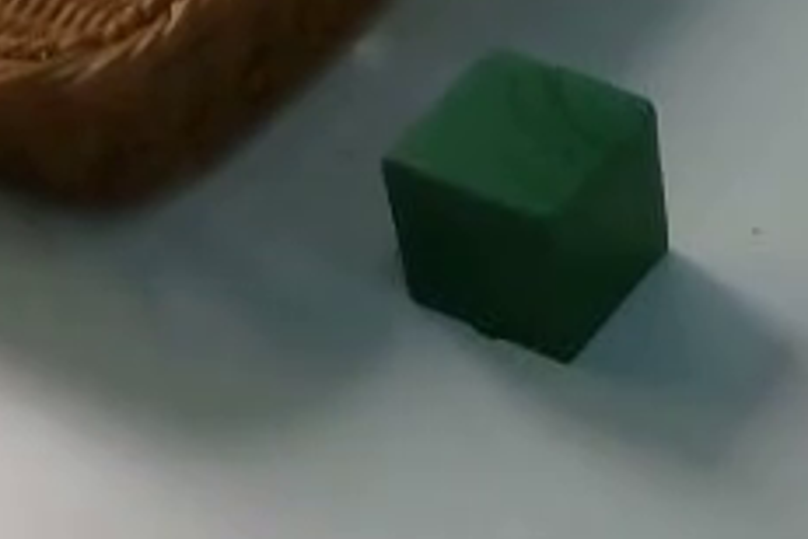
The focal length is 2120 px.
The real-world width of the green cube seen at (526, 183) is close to 76 millimetres.
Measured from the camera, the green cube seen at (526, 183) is 505 millimetres away.
